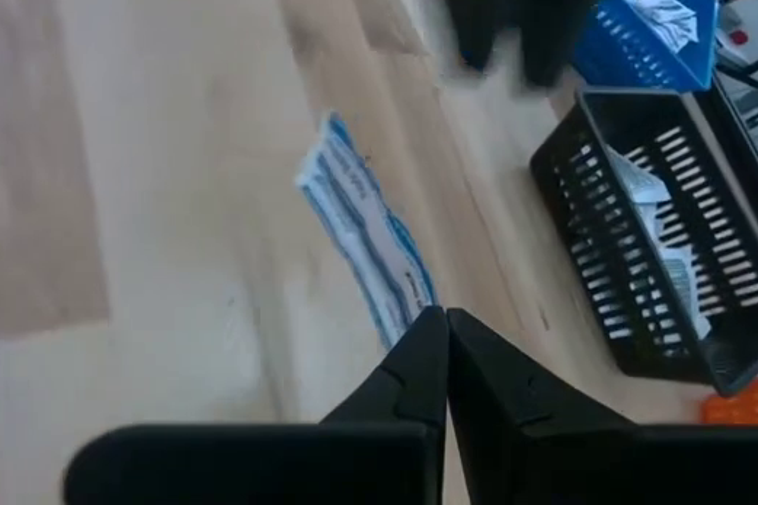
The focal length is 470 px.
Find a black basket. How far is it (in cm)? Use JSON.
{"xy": [637, 121], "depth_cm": 28.7}
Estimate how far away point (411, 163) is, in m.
0.23
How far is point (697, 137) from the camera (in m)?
0.28
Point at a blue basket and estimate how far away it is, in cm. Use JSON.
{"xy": [624, 58], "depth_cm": 31.6}
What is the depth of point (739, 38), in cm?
307.8
